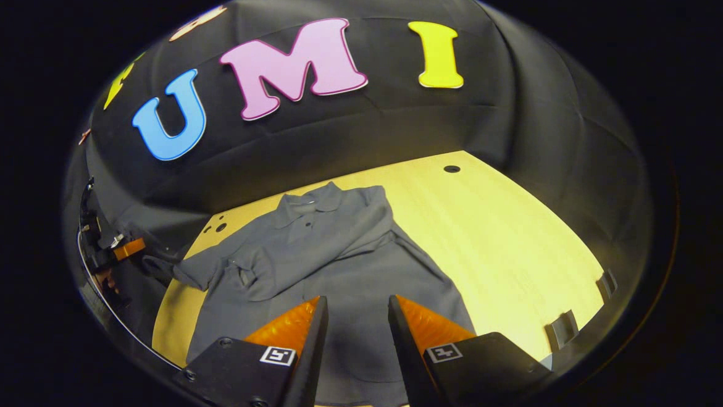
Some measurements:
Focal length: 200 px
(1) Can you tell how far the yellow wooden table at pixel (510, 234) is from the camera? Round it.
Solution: Around 31cm.
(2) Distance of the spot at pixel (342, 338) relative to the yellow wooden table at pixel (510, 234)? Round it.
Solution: Around 37cm.
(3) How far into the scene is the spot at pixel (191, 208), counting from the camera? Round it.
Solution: Around 61cm.
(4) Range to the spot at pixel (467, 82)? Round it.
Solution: Around 47cm.
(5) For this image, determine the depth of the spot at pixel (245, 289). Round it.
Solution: Around 32cm.
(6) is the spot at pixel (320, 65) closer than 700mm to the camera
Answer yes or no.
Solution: Yes.
